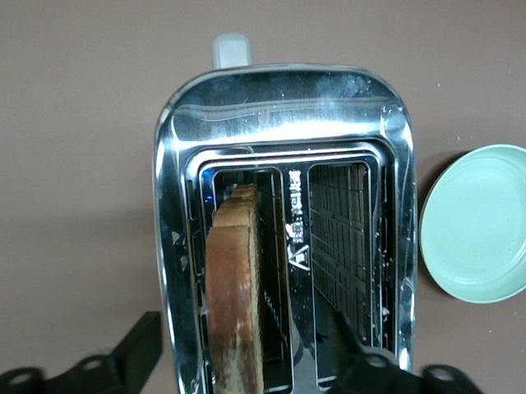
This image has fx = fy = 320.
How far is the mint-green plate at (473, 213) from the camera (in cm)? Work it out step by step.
Physical size ≈ 19.0 cm
Opposite edges: (472, 151), (472, 301)
Apparent size = 301 - 151 = 150 px
Depth = focal length * physical size / apparent size = 320 * 19.0 / 150 = 40.5 cm
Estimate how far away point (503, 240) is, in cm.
41.6
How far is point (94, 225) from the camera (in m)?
0.336
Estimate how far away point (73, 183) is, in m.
0.328
